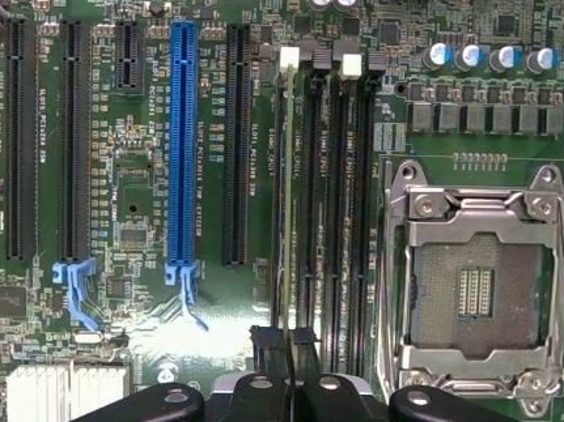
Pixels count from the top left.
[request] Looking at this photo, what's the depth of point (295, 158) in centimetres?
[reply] 19.9
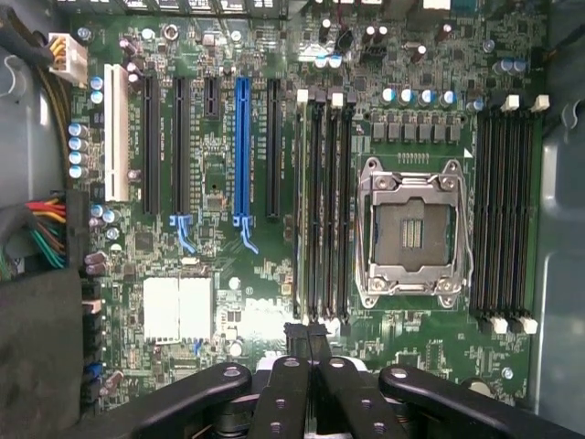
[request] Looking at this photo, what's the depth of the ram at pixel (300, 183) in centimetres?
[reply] 24.3
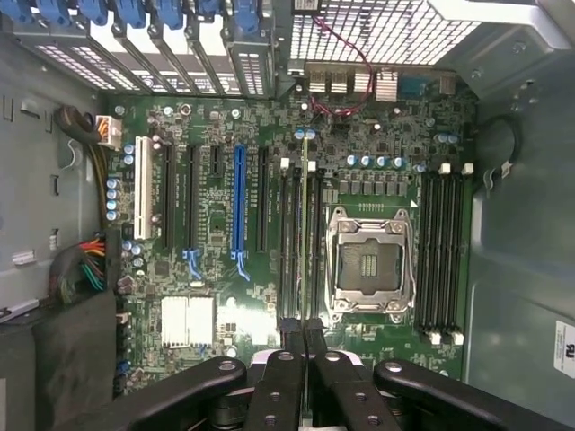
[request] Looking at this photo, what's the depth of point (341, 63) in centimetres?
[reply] 27.2
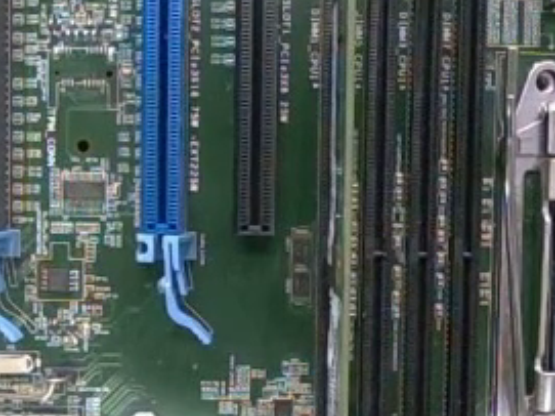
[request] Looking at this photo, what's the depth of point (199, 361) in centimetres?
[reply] 18.7
